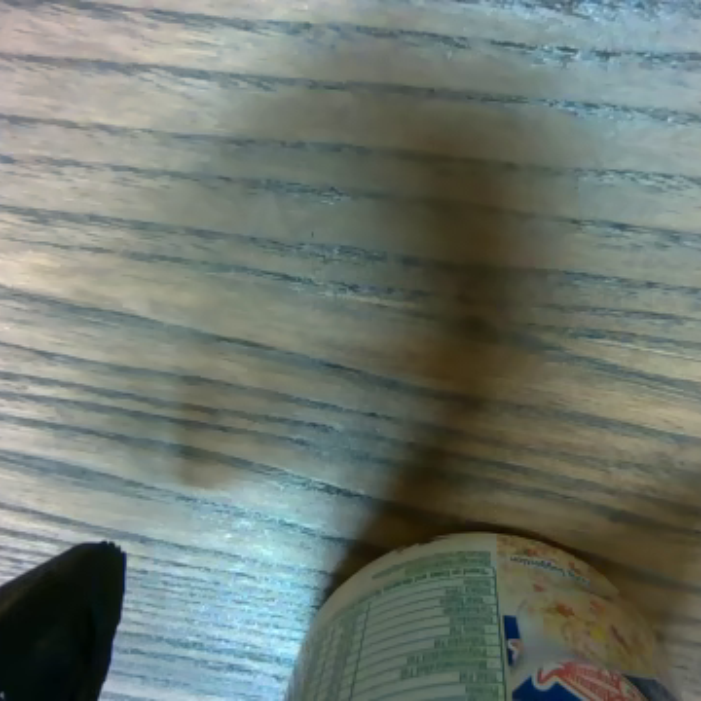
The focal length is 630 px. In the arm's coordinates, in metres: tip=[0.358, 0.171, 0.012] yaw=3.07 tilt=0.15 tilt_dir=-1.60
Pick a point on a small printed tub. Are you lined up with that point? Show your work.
Small printed tub: at (481, 624)
Spot straight below the gripper: (427, 579)
Gap right in the image ≈ 0.007 m
Gap up in the image ≈ -0.002 m
Image right, in the arm's axes = (cos(yaw), sin(yaw)) = (cos(3.07), sin(3.07)) = (-0.997, 0.072)
Image up, in the arm's axes = (-sin(yaw), cos(yaw)) = (-0.072, -0.997)
Move = gap right × image right + gap up × image up = 0.007 × (-0.997, 0.072) + (-0.002) × (-0.072, -0.997) = (-0.007, 0.002) m
Target = tip + move = (0.358, 0.171) + (-0.007, 0.002) = (0.351, 0.173) m
Distance to move = √((-0.007)² + 0.002²) = 0.007 m
Lined up (within 0.02 m)? 0.007 < 0.02, so yes
